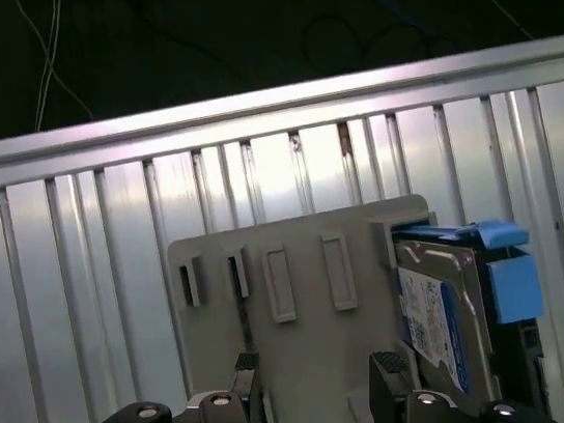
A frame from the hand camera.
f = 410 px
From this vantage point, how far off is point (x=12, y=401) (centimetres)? about 33 cm
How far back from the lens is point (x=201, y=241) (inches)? about 13 in
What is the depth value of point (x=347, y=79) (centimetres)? about 33 cm
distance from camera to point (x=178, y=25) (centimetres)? about 115 cm
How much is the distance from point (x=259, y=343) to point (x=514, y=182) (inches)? about 10 in
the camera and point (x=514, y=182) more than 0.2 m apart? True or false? true
